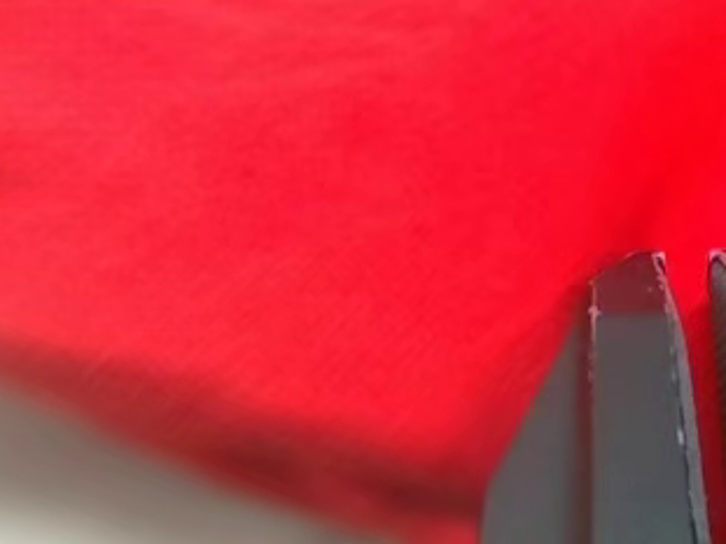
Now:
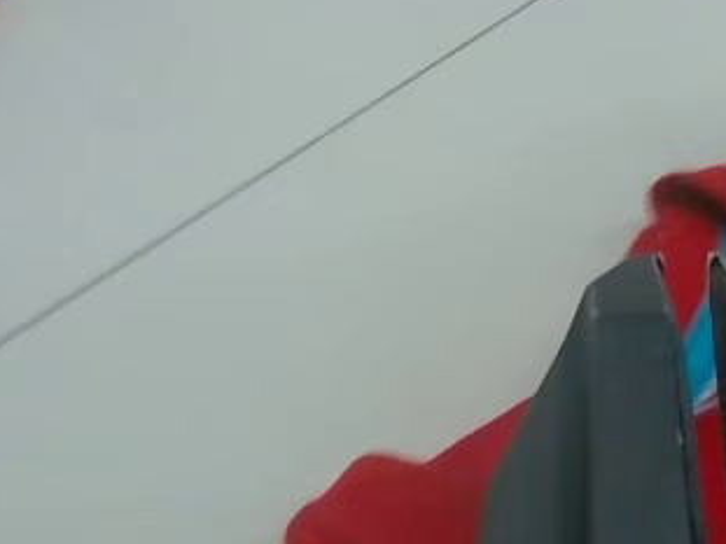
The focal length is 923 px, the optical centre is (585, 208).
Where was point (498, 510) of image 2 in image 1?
on the gripper
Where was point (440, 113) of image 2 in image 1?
out of view
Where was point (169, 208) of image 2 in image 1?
out of view
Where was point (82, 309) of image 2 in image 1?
out of view
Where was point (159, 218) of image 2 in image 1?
out of view
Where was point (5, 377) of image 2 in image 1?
out of view
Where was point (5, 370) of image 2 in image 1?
out of view
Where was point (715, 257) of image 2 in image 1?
on the gripper
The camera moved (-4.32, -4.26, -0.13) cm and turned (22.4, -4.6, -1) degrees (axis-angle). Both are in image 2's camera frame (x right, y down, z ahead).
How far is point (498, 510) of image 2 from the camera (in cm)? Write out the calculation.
Match in image 1: it moves with the camera, so can't triangulate
Depth by eye ≈ 6.6 cm
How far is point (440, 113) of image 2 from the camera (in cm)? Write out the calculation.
Match in image 1: out of view, so can't triangulate
Depth by eye ≈ 37.0 cm
